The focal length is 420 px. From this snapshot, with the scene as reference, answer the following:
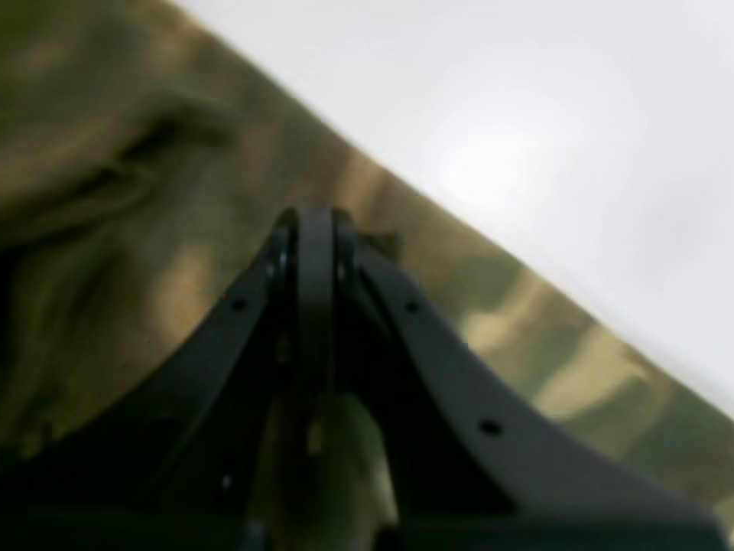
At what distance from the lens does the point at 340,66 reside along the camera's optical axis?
0.119m

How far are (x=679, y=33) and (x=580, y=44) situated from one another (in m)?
0.022

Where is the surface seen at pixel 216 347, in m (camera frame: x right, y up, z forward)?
(-0.026, -0.012, 0.070)

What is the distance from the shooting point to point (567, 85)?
0.364 feet

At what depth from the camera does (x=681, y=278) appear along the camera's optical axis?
0.112m

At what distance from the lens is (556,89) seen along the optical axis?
11.1 cm

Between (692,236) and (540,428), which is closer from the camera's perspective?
(540,428)

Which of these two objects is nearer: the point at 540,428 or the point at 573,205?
the point at 540,428

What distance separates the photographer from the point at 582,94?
111 mm

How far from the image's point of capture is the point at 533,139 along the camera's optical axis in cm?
11.4

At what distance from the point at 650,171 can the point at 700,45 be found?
31 millimetres

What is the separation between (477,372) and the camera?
68mm

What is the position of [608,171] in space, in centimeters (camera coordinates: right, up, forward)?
(6.0, 2.6, 11.2)

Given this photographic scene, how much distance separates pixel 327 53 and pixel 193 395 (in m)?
0.102

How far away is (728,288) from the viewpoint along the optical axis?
109 millimetres

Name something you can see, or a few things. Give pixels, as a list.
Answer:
- cloth [23,229]

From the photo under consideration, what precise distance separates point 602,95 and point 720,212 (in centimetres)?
3.9

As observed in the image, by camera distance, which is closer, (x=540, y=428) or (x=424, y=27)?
(x=540, y=428)
